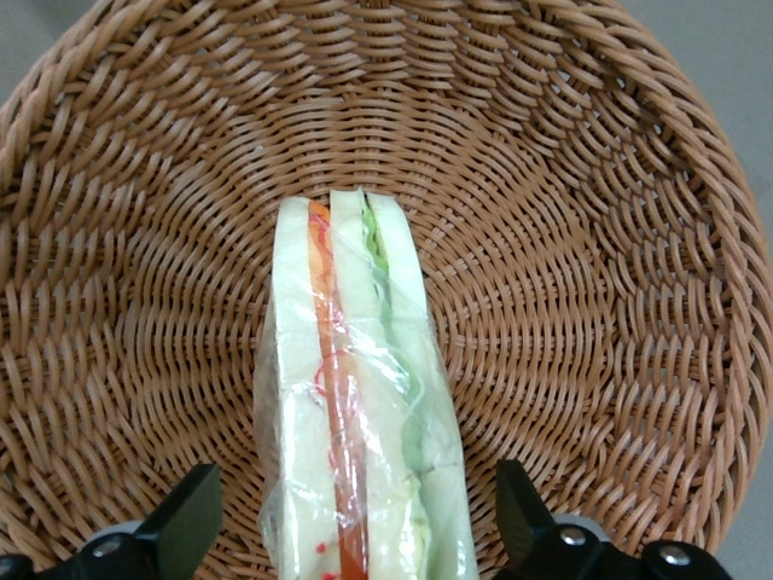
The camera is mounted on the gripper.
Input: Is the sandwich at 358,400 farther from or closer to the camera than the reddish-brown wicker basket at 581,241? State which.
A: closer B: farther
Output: A
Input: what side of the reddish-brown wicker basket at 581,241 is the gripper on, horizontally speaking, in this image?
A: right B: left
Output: B
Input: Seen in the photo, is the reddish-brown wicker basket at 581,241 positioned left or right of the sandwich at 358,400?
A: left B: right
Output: B
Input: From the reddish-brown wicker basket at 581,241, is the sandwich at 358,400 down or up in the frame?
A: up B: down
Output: B
